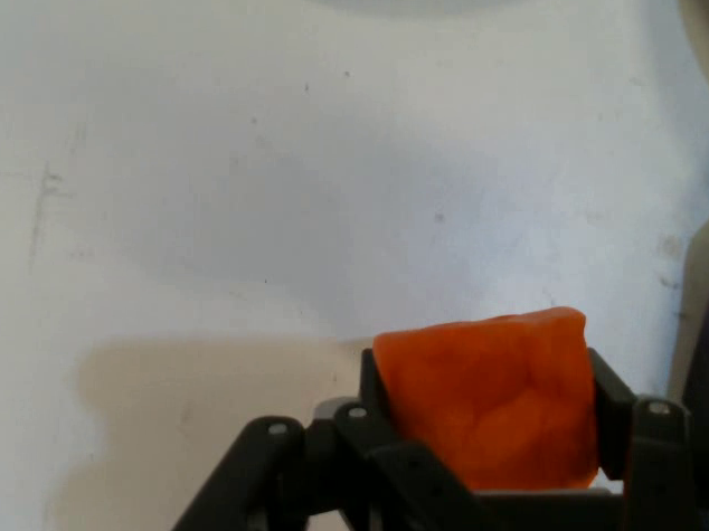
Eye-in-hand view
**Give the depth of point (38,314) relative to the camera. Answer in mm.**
256mm

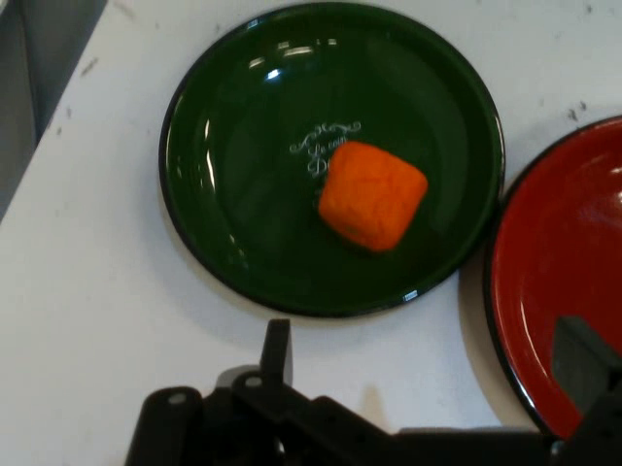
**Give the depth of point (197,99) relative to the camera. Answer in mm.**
408mm

